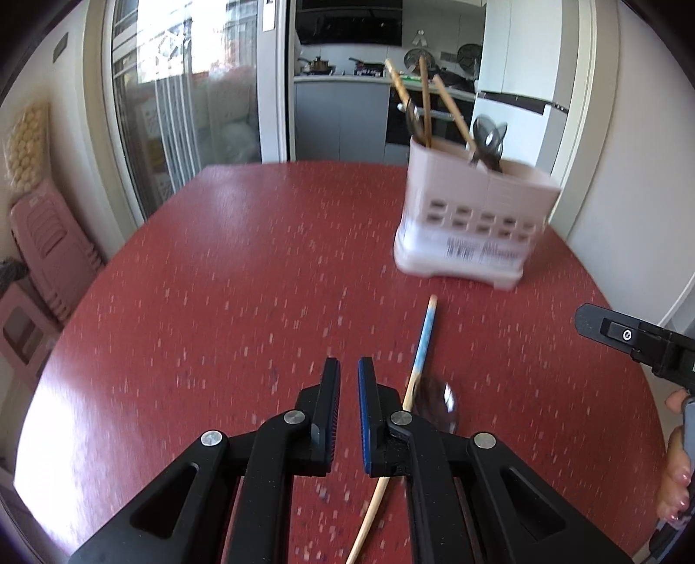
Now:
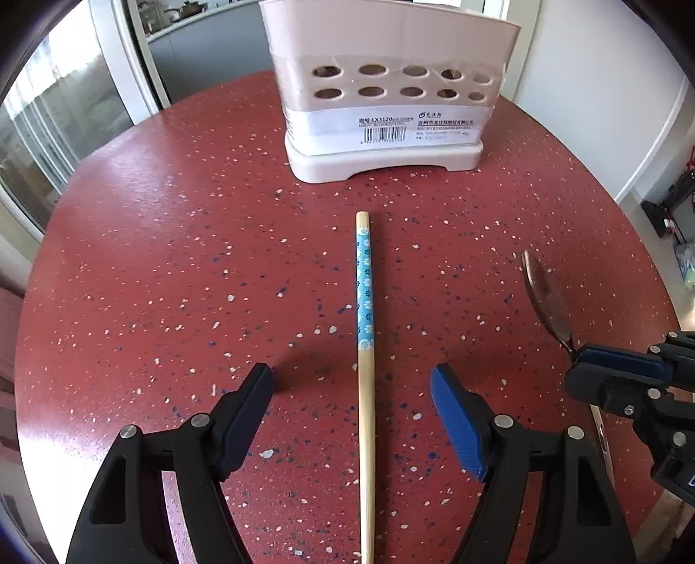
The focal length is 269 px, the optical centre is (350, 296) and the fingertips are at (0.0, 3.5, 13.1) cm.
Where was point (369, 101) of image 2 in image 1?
[456, 231]
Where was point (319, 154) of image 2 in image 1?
[417, 255]
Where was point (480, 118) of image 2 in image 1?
[523, 253]
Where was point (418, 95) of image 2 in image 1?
[486, 232]
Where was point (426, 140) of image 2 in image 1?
[485, 262]
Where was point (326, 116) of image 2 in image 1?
[429, 233]
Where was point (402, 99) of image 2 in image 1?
[476, 233]
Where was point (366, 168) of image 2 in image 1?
[443, 272]
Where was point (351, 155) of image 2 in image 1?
[436, 261]
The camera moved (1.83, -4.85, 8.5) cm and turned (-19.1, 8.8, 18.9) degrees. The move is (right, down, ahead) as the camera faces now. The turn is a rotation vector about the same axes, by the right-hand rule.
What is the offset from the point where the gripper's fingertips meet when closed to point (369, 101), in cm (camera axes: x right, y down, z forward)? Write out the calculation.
Same point in image 1: (456, 231)
Lens distortion: too large to triangulate
Estimated depth ≈ 12.7 cm
Right of the camera ≈ 1.1 cm
Down from the camera ≈ -11.5 cm
From the fingertips = (right, down, depth) - fingertips = (1.1, -11.5, 12.7) - (0.0, 3.5, 13.1) = (1.1, -15.0, -0.4) cm
Would closing now pinch that exact spot? no
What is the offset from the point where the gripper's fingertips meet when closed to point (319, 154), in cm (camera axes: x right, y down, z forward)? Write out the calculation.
Same point in image 1: (417, 255)
Lens distortion: too large to triangulate
Estimated depth ≈ 16.2 cm
Right of the camera ≈ -2.1 cm
Down from the camera ≈ -9.6 cm
From the fingertips = (right, down, depth) - fingertips = (-2.1, -9.6, 16.2) - (0.0, 3.5, 13.1) = (-2.1, -13.1, 3.1) cm
Would closing now pinch that exact spot? no
